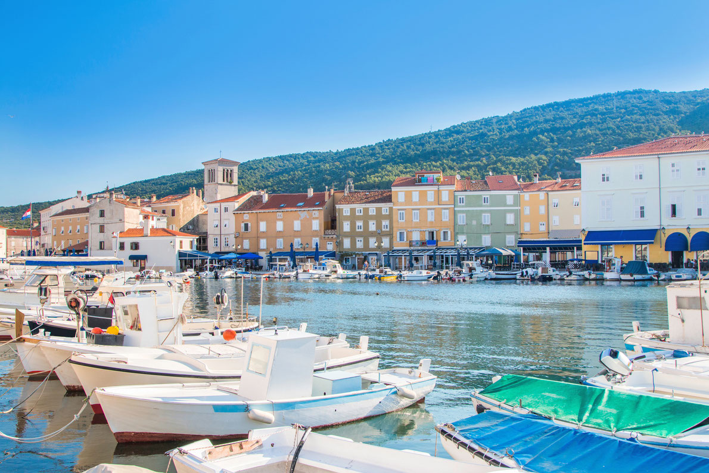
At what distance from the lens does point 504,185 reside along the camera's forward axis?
68188 millimetres

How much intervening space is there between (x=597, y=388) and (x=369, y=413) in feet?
14.7

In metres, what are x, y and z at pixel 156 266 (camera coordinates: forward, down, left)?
(69.38, 3.77, 24.56)

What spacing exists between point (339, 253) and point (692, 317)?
2320 inches

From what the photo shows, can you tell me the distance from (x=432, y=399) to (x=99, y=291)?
15064 millimetres

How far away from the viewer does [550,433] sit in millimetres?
7730

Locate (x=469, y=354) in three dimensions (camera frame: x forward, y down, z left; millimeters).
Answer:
(18359, 3870, -3763)

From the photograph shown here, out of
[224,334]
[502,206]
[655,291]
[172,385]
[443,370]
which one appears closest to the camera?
[172,385]

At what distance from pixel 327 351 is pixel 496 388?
503cm

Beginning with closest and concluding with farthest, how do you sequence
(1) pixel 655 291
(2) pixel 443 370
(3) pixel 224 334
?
1. (3) pixel 224 334
2. (2) pixel 443 370
3. (1) pixel 655 291

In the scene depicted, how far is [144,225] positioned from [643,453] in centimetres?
7044

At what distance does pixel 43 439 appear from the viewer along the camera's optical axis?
34.7 ft

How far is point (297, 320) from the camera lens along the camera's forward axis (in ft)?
93.2

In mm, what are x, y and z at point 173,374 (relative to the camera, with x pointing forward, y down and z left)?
(11688, 2887, 3789)

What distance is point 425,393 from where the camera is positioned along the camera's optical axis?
12.8 metres

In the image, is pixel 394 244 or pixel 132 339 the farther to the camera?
pixel 394 244

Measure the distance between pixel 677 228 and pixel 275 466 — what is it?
5411 cm

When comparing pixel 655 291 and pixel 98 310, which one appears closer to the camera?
pixel 98 310

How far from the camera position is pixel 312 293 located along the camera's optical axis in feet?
147

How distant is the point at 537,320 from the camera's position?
2675 cm

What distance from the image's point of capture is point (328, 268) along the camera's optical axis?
64562 mm

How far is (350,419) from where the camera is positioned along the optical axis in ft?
36.9
